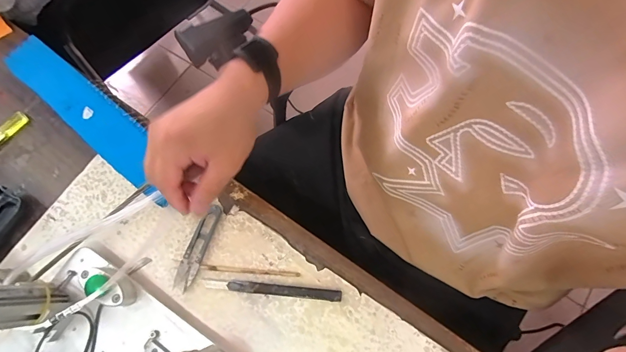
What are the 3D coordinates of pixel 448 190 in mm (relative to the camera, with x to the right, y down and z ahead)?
(129, 14, 322)

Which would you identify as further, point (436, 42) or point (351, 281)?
point (351, 281)

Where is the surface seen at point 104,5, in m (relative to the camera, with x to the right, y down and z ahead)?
(-0.428, -0.350, 0.693)

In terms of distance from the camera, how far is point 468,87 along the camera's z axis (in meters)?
0.26

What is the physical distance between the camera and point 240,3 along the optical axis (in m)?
1.35

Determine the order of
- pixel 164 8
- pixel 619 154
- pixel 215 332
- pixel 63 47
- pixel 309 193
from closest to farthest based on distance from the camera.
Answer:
1. pixel 619 154
2. pixel 215 332
3. pixel 309 193
4. pixel 63 47
5. pixel 164 8

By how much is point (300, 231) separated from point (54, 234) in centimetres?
30.4

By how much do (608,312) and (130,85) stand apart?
140.6cm

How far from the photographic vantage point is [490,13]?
0.21 meters

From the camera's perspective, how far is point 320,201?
1.724 ft

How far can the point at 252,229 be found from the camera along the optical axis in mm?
405

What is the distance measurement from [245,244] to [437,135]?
246mm

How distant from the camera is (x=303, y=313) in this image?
0.37 metres

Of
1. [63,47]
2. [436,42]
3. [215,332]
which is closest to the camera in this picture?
[436,42]

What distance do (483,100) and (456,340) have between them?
25.4 centimetres

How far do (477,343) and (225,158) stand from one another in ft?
1.36

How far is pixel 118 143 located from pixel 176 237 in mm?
151

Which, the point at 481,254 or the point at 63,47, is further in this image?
the point at 63,47

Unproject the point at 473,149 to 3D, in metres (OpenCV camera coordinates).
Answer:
(0.135, -0.022, 0.283)

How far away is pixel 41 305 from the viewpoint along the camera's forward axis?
327mm

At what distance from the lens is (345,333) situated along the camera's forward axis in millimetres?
365

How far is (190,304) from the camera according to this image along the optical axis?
0.38 metres

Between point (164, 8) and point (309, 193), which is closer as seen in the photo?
point (309, 193)
